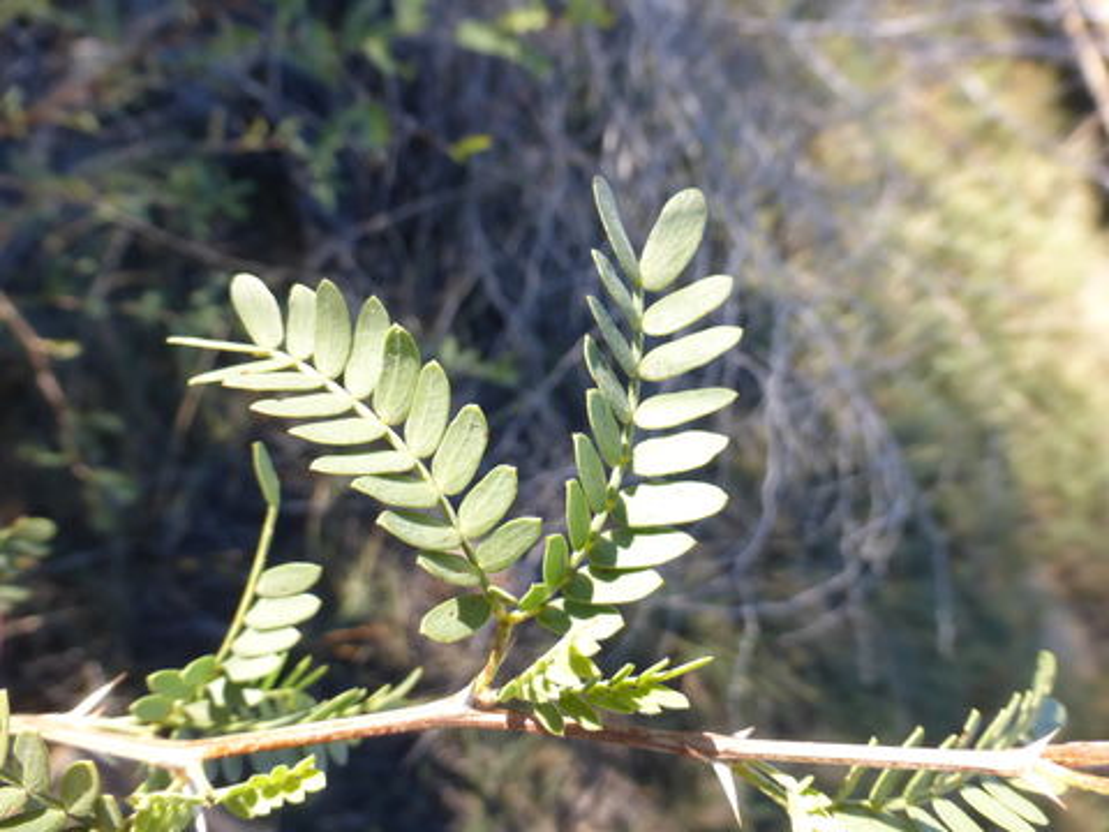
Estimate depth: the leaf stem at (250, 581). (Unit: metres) approx. 0.156m
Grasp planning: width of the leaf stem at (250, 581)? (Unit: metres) approx. 0.001m
